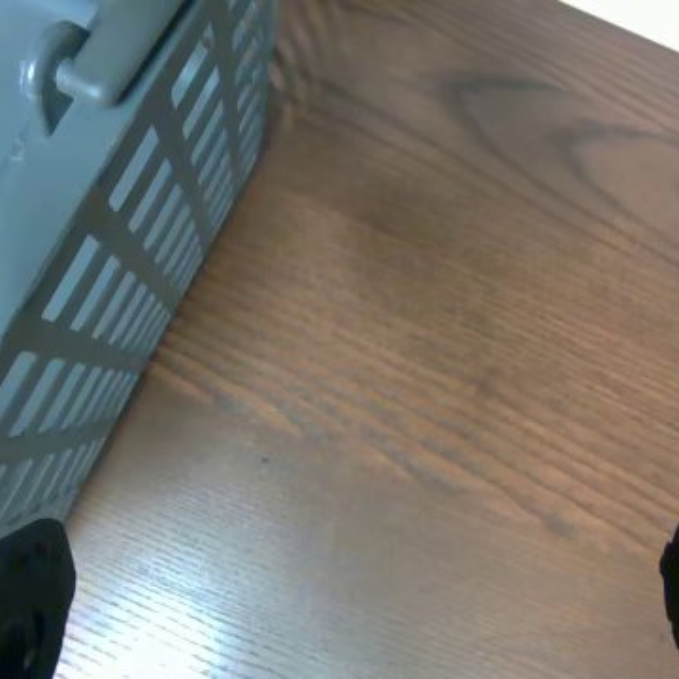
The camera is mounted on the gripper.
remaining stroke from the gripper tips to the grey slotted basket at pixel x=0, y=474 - 8.2 centimetres
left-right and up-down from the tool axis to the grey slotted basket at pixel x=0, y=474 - left 11.4 centimetres; down 5.0 centimetres
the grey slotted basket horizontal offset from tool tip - left 11.4 centimetres
